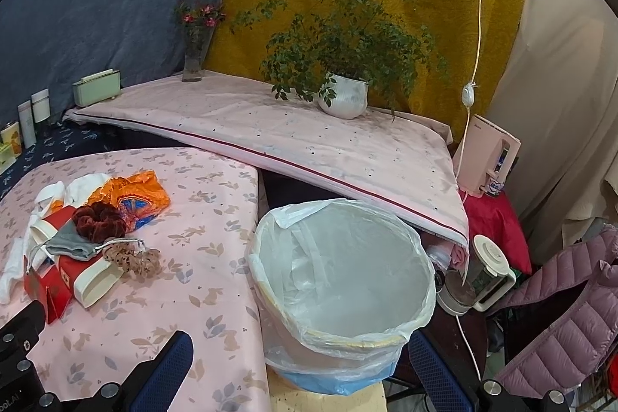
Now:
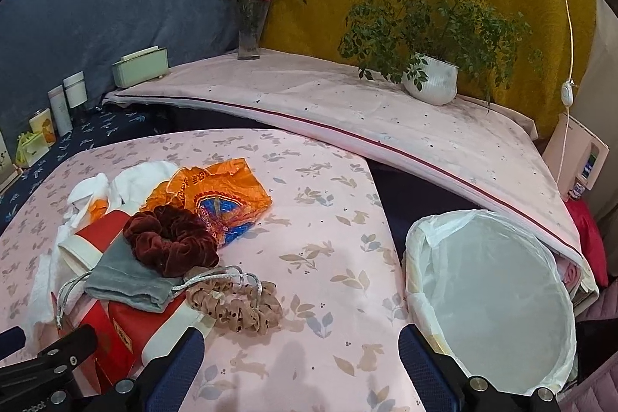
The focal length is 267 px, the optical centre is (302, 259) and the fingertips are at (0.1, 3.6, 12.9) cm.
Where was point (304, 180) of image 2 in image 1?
[199, 186]
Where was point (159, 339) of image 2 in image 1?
[84, 276]
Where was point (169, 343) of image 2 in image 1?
[89, 279]
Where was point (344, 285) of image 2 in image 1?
[206, 252]
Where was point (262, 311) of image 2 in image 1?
[144, 262]
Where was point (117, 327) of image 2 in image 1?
[62, 272]
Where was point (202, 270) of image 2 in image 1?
[114, 238]
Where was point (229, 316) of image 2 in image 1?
[122, 260]
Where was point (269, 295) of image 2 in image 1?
[151, 255]
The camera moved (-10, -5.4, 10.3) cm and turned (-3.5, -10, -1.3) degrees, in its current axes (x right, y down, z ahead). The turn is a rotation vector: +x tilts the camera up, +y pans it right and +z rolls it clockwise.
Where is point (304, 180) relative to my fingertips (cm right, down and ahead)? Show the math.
In image 1: (199, 186)
Lens distortion: too large to triangulate
Depth by eye ≈ 33.5 cm
Right of the camera ≈ 0.3 cm
Down from the camera ≈ -10.1 cm
From the fingertips = (right, down, depth) − fingertips = (0.3, -10.1, 33.5) − (0.1, 3.6, 12.9) = (0.2, -13.7, 20.6) cm
Between the fingers? no
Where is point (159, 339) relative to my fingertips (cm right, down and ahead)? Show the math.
In image 1: (84, 276)
Lens distortion: too large to triangulate
Depth by eye ≈ 15.0 cm
Right of the camera ≈ -9.3 cm
Down from the camera ≈ 5.2 cm
From the fingertips = (right, down, depth) − fingertips = (-9.3, 5.2, 15.0) − (0.1, 3.6, 12.9) = (-9.4, 1.6, 2.1) cm
Between the fingers? no
